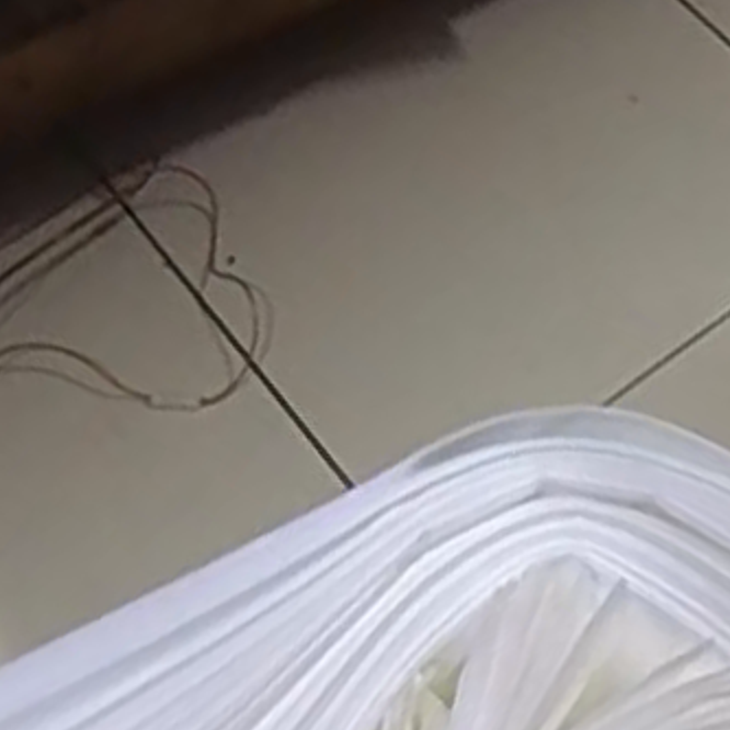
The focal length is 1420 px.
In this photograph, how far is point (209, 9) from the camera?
588 millimetres

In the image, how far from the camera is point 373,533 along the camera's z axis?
0.238 metres

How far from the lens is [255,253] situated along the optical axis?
659 mm

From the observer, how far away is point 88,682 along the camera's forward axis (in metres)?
0.234

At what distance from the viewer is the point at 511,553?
0.235 meters

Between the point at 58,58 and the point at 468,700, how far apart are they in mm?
416

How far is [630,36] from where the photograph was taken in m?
0.704

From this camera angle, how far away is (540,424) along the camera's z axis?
0.814 feet

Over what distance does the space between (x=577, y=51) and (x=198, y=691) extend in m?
0.536

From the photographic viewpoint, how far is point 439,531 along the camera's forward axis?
23.8 centimetres

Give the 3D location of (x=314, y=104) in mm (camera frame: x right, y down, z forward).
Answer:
(-24, -126, 689)

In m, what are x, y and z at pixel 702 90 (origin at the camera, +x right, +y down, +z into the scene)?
(0.167, -0.136, 0.694)

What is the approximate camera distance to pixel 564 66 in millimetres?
703

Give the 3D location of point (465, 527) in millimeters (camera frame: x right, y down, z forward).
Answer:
(17, 27, 238)

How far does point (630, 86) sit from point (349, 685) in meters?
0.522
